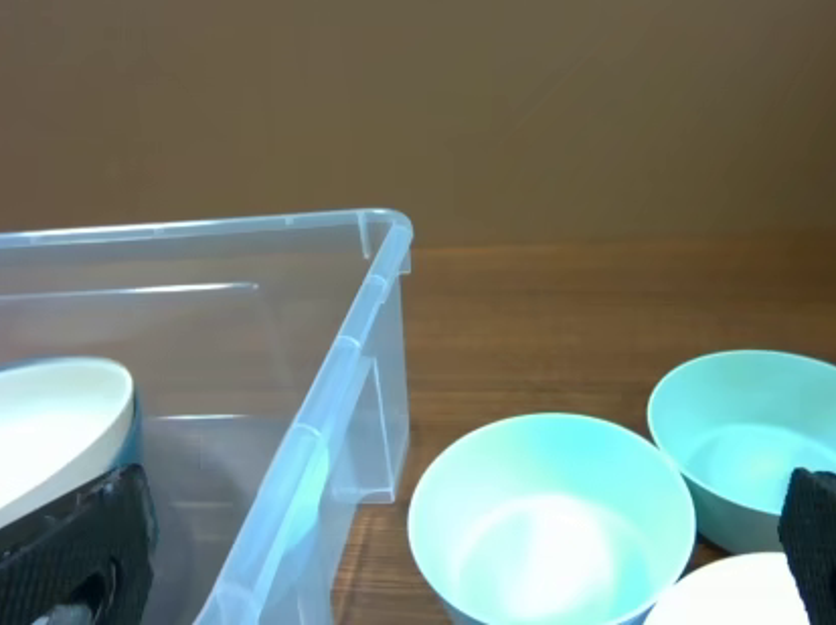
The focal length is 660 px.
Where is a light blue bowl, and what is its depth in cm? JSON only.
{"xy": [553, 510], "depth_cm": 32.7}
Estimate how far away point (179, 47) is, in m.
0.58
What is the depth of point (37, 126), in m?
0.62
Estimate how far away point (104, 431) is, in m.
0.30
